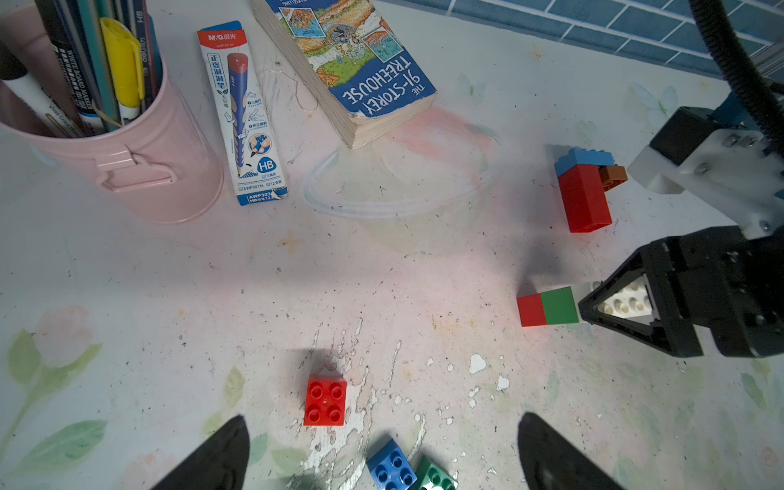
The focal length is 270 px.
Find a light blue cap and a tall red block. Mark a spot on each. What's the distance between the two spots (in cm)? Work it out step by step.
Light blue cap: at (584, 160), depth ≈ 35.8 cm
Tall red block: at (582, 199), depth ≈ 34.6 cm
Gap across the image ≈ 5.1 cm
Depth gap = 35.8 - 34.6 = 1.2 cm
Straight-line distance = √(gap across the image² + depth gap²) = √(5.1² + 1.2²) = 5.2 cm
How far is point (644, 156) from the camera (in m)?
0.19
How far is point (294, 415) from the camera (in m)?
0.25
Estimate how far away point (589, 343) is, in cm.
33.5
